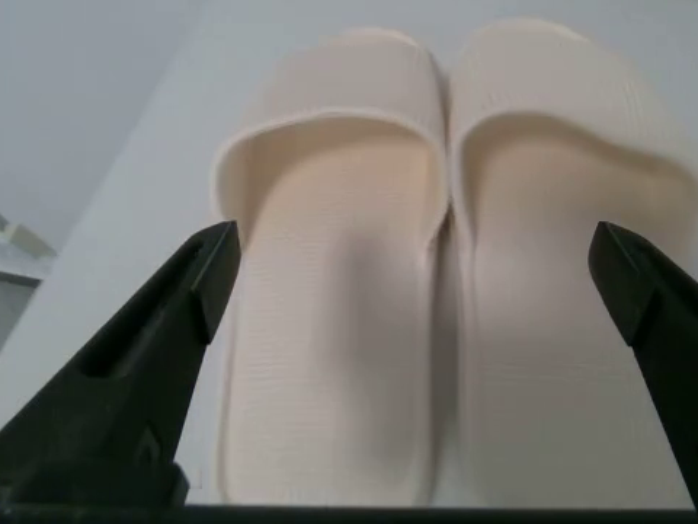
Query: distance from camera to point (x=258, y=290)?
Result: Approximately 20.7 centimeters
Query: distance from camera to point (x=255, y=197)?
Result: Approximately 21.8 centimeters
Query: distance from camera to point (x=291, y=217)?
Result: Approximately 21.2 centimeters
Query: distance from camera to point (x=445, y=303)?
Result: Approximately 20.5 centimeters
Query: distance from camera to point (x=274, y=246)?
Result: Approximately 21.1 centimeters
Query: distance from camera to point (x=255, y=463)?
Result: Approximately 18.4 centimeters
